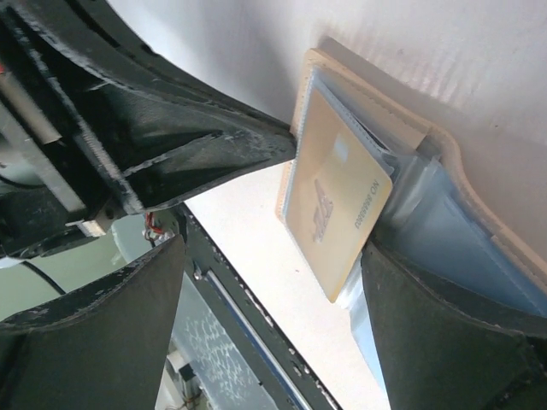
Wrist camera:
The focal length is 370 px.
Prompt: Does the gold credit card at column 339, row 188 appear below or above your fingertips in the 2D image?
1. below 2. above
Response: 2. above

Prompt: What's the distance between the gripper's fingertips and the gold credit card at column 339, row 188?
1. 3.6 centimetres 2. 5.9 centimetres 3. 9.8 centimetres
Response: 1. 3.6 centimetres

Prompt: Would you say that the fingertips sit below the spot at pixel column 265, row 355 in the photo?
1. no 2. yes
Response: 1. no

